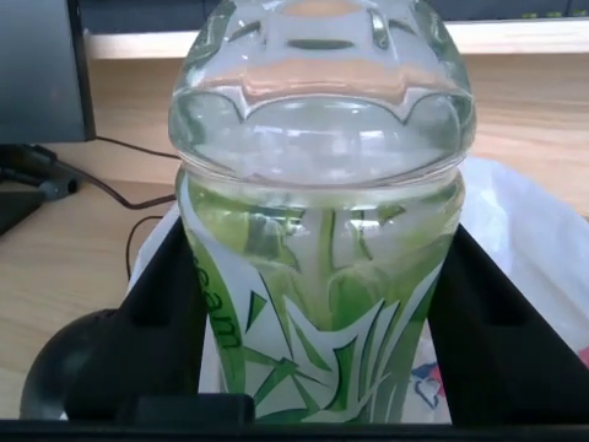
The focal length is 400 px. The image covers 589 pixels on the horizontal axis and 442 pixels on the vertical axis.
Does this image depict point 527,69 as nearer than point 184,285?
No

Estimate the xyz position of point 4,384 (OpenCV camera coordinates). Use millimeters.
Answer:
(-177, 100, 238)

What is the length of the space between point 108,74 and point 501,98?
409 mm

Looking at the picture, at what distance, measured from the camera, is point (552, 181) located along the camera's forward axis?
40.2cm

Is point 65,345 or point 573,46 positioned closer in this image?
point 65,345

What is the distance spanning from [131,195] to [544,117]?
0.437 meters

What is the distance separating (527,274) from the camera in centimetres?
23.2

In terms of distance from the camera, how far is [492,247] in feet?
0.777

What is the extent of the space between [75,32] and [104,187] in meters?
0.218

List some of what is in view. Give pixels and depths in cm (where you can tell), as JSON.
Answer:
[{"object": "bottle", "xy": [322, 232]}, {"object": "bag", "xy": [581, 271], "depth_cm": 21.8}]

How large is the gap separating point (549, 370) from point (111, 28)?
38.9 centimetres

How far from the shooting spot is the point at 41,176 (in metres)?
0.475

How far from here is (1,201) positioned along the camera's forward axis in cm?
44.2

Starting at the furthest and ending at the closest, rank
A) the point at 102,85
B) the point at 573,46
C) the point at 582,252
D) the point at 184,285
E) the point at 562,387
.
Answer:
the point at 102,85, the point at 573,46, the point at 582,252, the point at 184,285, the point at 562,387

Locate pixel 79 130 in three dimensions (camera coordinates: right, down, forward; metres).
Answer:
(-0.169, -0.071, 0.308)

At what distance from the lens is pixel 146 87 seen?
1.453ft

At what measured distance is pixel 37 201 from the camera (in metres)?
0.443

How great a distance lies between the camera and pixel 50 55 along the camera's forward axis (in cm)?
29.3
